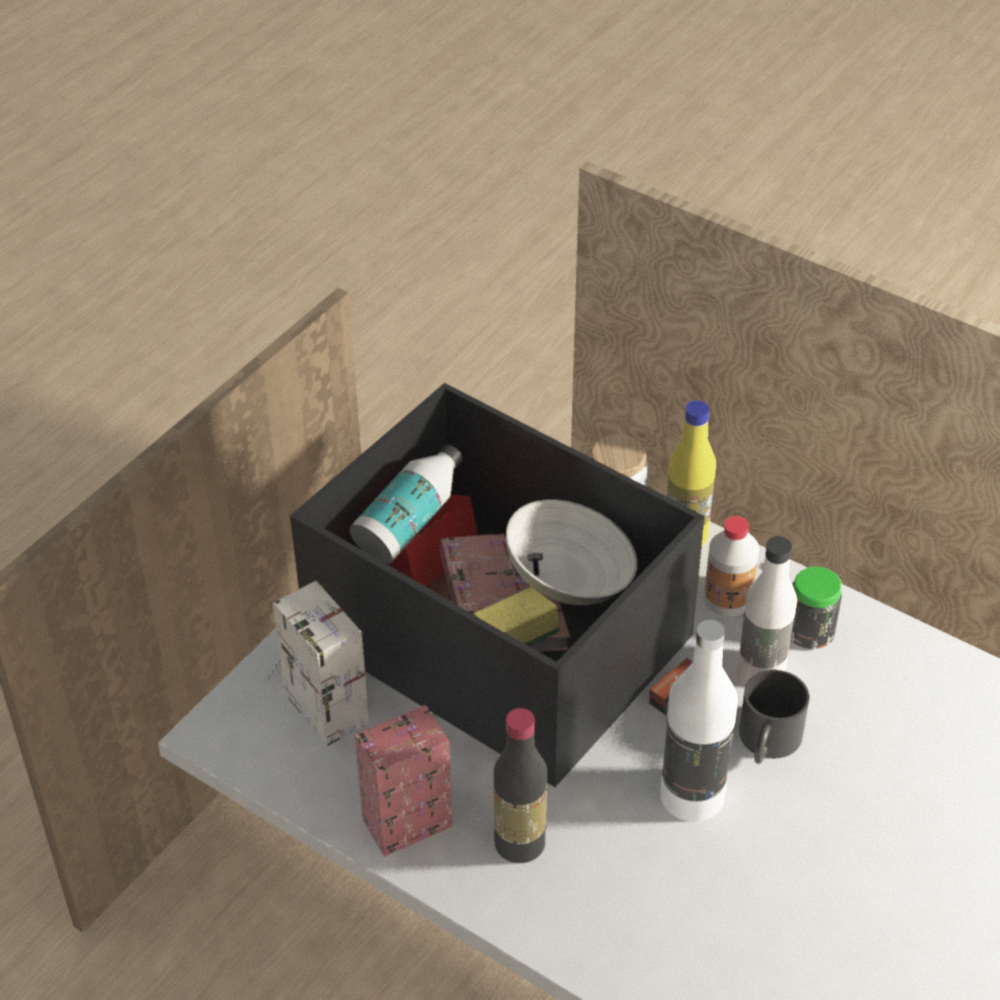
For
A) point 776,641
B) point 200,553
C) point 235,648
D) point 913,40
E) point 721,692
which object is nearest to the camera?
point 721,692

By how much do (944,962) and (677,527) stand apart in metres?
0.592

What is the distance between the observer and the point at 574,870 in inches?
86.86

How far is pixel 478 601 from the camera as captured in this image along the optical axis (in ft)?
7.645

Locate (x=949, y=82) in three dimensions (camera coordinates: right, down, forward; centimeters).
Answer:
(106.2, -98.6, 451.6)

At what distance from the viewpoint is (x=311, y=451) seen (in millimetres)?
2883

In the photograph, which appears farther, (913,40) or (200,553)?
(913,40)

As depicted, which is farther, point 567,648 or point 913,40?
point 913,40

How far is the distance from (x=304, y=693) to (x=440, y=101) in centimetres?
245.1

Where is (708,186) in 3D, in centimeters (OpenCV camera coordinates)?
(46.2, -69.4, 423.3)

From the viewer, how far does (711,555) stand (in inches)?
95.41

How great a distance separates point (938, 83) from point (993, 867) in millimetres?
2742

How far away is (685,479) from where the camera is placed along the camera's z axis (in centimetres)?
246.7

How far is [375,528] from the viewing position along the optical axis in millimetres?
2342

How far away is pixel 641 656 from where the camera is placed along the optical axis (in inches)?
91.83

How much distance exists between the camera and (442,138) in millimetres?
4366

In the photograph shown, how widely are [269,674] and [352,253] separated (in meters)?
1.821
